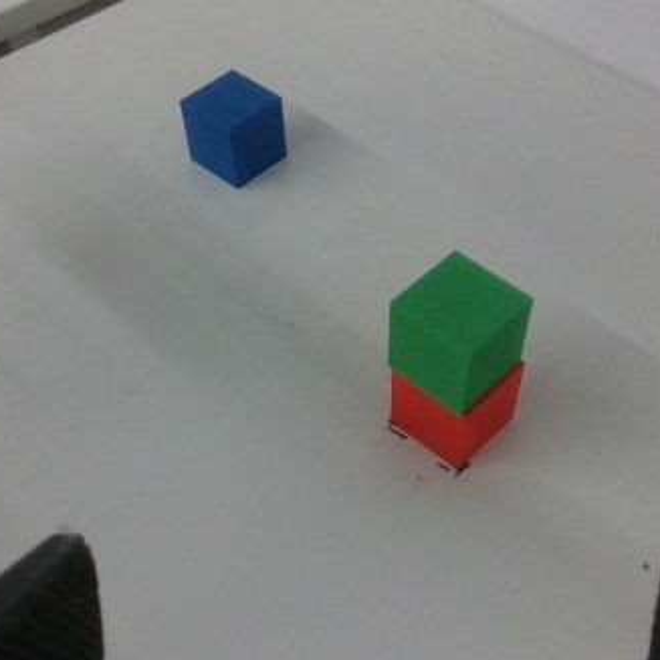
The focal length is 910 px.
The distance separating the green cube at x=459, y=319 from the fingertips is 32 centimetres.
